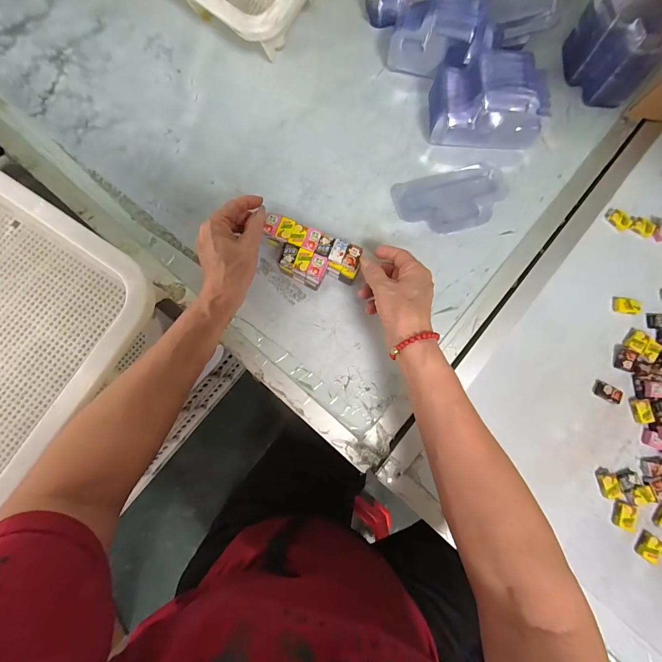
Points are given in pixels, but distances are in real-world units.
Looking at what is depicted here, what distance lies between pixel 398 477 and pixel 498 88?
0.459 meters

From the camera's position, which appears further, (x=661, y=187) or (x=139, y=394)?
(x=661, y=187)

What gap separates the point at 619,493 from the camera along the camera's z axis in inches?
14.54

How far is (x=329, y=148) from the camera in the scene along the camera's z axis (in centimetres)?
44.2

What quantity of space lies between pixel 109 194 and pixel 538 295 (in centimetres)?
56.1

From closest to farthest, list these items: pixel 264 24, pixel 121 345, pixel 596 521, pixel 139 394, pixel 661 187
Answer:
pixel 139 394
pixel 121 345
pixel 596 521
pixel 264 24
pixel 661 187

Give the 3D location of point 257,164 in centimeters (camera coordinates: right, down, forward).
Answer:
(-9.7, -22.1, 44.0)

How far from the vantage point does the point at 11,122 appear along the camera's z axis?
45.0cm

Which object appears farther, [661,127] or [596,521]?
[661,127]

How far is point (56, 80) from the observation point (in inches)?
18.34

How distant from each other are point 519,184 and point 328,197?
0.832ft

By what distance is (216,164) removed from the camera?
0.440 meters

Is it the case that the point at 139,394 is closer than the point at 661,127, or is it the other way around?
the point at 139,394

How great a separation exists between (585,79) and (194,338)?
62.6cm

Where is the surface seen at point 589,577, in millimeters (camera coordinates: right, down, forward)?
(280, 267, 358)

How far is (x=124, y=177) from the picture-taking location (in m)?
0.432

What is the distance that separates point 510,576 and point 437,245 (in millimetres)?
332

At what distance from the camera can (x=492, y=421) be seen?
1.263 feet

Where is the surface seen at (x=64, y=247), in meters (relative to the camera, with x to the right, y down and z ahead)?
(-0.302, -0.095, 0.375)

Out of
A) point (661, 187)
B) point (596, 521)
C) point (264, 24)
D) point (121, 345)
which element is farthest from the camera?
point (661, 187)

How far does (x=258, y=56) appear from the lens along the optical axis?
0.475 m

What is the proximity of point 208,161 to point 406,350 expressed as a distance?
0.367 metres

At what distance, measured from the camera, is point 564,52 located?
0.472 m
